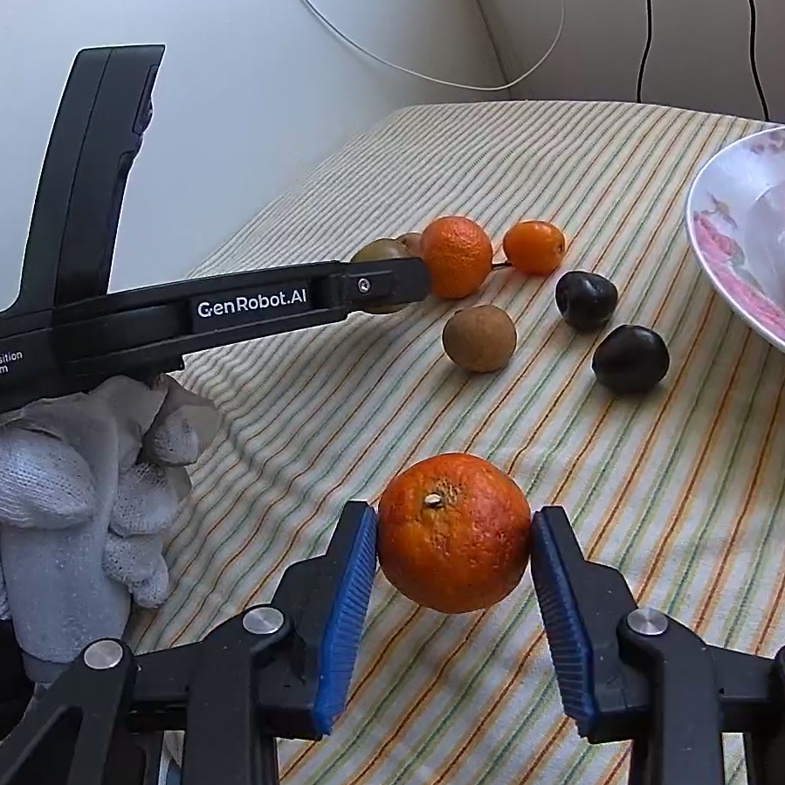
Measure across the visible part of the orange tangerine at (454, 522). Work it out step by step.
Physical size: about 3.8 cm
Opposite edges: (454, 452), (454, 614)
Apparent size = 614 - 452 = 162 px
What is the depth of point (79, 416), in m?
0.135
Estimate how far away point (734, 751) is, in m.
0.096
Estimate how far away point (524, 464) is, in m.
0.176
